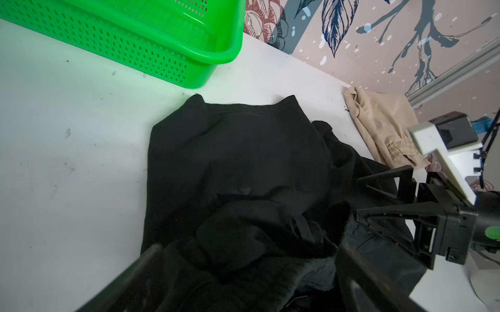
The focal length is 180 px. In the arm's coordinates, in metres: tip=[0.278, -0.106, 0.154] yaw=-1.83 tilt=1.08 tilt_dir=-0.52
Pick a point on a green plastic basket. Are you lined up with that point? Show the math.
Green plastic basket: at (170, 38)
Where the gripper would land if lowered straight down: (192, 262)
Offset right in the picture: about -0.079 m
Offset up in the picture: about 0.213 m
Picture right, in the arm's axes = (cos(yaw), sin(yaw)) = (cos(-1.83), sin(-1.83)) = (-0.256, -0.967)
Picture up, in the arm's axes = (-sin(yaw), cos(yaw)) = (0.967, -0.256)
Move = offset right * picture right + offset up * picture up = -0.079 * (-0.256, -0.967) + 0.213 * (0.967, -0.256) = (0.226, 0.022) m
Goal = tip + move = (0.278, -0.106) + (0.226, 0.022) = (0.504, -0.084) m
Length of the move = sqrt(0.226^2 + 0.022^2) = 0.227 m
Lined up (within 0.02 m)? 0.227 >= 0.02, so no
